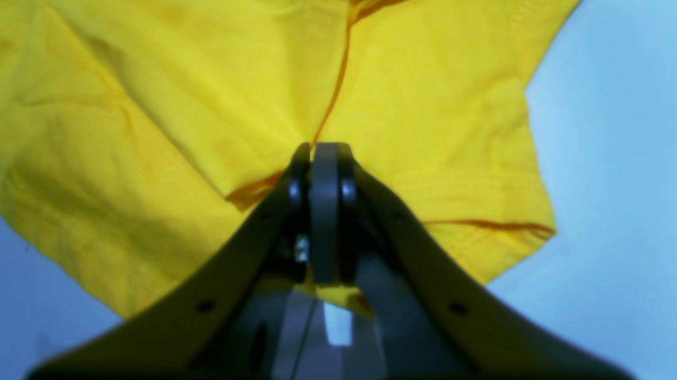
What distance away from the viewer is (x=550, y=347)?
0.05 metres

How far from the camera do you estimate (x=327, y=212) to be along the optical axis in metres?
0.09

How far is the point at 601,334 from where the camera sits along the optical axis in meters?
0.13

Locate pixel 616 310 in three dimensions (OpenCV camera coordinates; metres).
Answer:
(0.109, 0.047, 0.129)

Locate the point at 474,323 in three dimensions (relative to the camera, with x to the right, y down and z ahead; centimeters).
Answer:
(2.3, 2.2, 5.5)

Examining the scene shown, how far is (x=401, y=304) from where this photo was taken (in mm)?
69

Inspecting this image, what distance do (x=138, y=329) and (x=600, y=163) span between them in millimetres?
165

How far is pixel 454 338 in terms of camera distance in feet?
0.17

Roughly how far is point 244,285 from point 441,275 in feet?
0.13

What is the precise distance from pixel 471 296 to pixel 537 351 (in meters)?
0.01

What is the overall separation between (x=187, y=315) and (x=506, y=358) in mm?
51

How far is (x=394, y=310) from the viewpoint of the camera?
7.3 cm

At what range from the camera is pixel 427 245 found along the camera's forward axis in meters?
0.07

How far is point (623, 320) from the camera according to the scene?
128mm

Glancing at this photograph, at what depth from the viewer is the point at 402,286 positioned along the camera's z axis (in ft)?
0.22

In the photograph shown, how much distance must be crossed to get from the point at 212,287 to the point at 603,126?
158 millimetres

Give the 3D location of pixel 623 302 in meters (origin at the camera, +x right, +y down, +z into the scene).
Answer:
(0.112, 0.044, 0.128)
